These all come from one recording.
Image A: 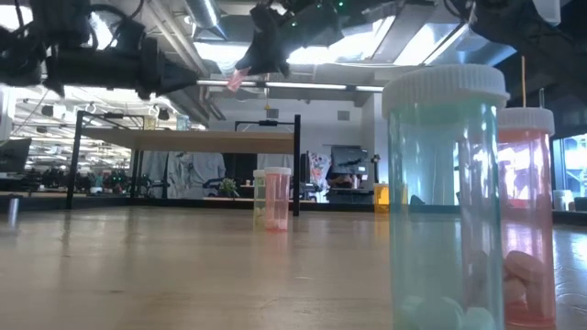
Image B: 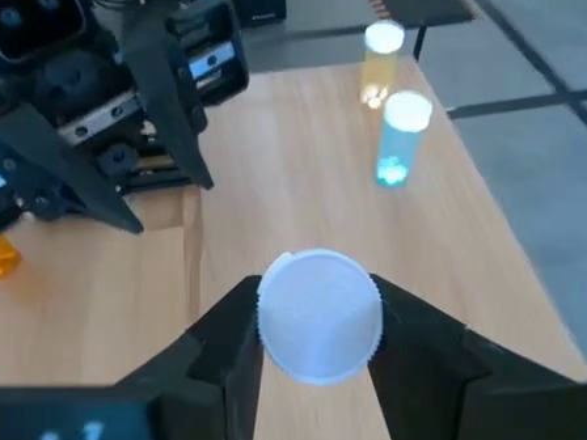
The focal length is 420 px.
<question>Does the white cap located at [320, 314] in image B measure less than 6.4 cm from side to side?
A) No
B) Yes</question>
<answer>B) Yes</answer>
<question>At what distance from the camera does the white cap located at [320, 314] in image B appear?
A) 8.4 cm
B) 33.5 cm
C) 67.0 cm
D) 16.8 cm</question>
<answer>A) 8.4 cm</answer>
